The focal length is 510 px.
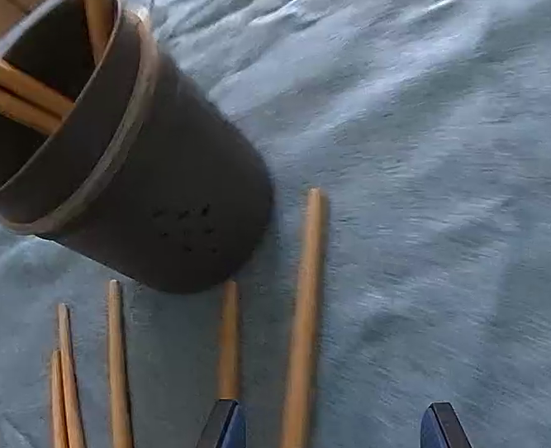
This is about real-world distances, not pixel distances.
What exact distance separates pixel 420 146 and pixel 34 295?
0.707 feet

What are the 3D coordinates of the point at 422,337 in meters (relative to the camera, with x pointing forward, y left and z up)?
(0.152, -0.046, -0.035)

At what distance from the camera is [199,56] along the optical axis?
27.3cm

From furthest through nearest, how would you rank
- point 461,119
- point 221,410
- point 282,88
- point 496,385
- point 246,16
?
point 246,16 > point 282,88 > point 461,119 > point 496,385 > point 221,410

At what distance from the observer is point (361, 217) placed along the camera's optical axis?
181 millimetres

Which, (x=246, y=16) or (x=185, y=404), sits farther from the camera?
(x=246, y=16)

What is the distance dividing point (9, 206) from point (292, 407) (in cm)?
10.8

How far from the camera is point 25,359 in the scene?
245mm

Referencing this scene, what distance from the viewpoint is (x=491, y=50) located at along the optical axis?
183 mm

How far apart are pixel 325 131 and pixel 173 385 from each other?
11.8 centimetres

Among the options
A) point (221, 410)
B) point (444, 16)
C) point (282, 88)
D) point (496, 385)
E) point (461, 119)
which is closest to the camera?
point (221, 410)

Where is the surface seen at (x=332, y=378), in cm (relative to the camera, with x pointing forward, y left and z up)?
(16.1, -1.8, -5.0)

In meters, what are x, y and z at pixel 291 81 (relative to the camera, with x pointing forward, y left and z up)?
(0.228, -0.006, 0.066)

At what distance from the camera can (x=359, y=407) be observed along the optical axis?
152 millimetres

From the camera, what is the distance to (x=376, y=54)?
0.212 m

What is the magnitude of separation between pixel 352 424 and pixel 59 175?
0.115 metres

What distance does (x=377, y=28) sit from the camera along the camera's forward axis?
0.713ft

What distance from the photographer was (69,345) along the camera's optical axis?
22.9 cm

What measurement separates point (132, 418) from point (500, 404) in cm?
14.4

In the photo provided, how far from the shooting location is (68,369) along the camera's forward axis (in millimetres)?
220

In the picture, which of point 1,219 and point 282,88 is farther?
point 282,88

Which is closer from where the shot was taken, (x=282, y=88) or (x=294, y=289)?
(x=294, y=289)

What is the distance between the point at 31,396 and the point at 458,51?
25.8 cm
